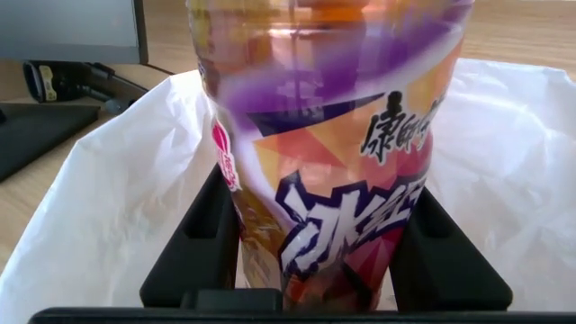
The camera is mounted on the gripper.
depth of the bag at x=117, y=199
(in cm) The bag at x=117, y=199 sits about 11.3 cm away.
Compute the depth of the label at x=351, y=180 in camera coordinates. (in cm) That's 6.4 cm.
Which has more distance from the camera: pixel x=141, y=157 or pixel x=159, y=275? Pixel x=141, y=157 is more distant.
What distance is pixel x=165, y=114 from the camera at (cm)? 12.6 cm.
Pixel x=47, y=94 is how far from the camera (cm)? 42.8 cm or so.
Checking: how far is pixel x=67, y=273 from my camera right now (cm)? Maybe 9.1 cm.
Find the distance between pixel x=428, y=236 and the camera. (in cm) About 8.2 cm.
